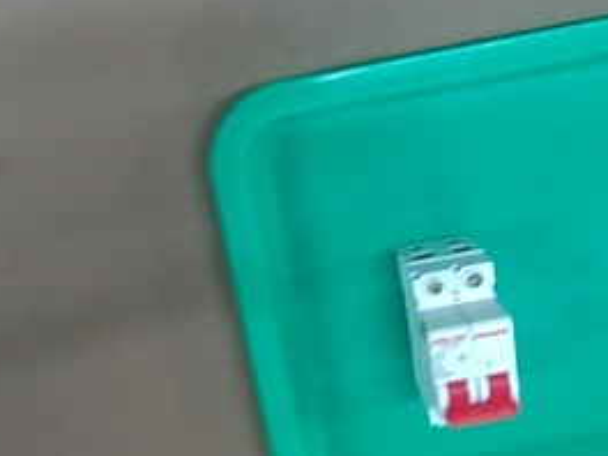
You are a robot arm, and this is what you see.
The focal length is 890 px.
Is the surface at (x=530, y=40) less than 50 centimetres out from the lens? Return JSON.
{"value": true}
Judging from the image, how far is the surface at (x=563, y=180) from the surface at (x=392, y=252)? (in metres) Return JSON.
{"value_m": 0.087}
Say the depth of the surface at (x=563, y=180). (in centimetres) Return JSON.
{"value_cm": 42.6}
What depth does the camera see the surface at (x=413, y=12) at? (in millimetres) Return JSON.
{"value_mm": 396}
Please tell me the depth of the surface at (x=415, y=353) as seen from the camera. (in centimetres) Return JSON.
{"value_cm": 42.6}
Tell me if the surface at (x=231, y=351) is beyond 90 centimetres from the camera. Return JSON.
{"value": false}
